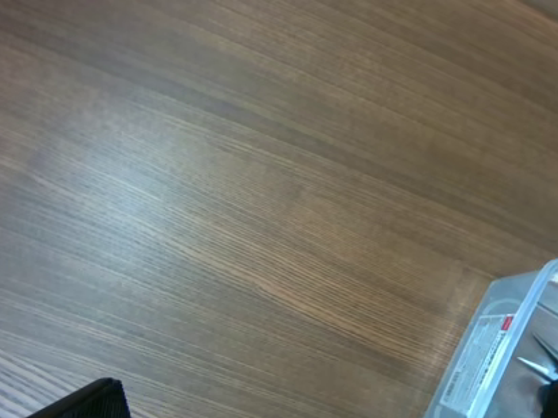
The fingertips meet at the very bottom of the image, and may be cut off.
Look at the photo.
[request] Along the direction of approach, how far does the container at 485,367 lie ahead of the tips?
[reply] 17.0 centimetres
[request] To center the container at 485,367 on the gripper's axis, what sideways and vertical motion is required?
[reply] right by 10.3 centimetres / down by 14.1 centimetres
